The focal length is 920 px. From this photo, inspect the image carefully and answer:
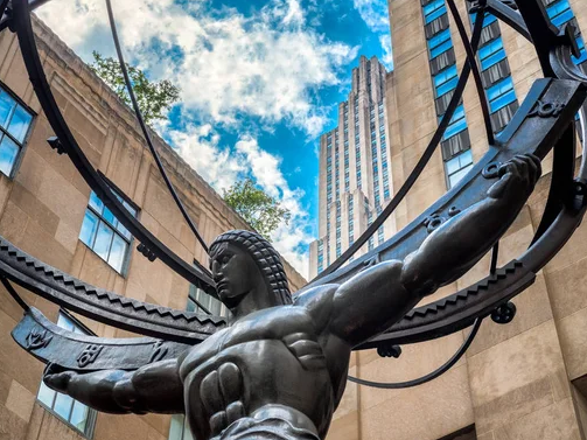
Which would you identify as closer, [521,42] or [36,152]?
[36,152]

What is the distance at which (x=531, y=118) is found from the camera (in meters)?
5.02

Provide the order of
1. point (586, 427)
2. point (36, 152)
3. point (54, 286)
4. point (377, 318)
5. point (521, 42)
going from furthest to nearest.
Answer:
1. point (521, 42)
2. point (36, 152)
3. point (586, 427)
4. point (54, 286)
5. point (377, 318)

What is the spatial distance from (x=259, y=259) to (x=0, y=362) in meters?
8.09

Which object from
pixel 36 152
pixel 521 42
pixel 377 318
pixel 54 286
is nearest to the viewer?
pixel 377 318

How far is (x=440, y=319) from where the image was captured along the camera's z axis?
5.31 m

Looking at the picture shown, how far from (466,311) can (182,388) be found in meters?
1.73

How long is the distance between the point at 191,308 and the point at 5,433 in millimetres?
5866

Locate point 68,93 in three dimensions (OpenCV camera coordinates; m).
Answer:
(-4.11, -2.30, 16.79)

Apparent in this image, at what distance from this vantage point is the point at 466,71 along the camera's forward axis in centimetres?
651

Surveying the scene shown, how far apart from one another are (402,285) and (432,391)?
1055 cm

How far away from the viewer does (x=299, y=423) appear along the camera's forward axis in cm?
391

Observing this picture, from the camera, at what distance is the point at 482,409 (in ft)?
43.9

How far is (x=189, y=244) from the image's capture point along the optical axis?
17875 millimetres

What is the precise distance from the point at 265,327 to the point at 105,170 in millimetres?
12757

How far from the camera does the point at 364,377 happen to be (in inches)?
611

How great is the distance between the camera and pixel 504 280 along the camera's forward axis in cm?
544

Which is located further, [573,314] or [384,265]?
[573,314]

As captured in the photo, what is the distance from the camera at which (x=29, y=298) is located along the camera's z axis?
12.9 metres

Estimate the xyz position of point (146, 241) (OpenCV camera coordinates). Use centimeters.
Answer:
(-97, 14, 606)

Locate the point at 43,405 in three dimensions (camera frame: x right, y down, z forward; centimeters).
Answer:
(-337, 250, 1239)

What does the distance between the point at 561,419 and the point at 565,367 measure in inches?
33.9

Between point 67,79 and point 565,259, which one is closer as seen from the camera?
point 565,259
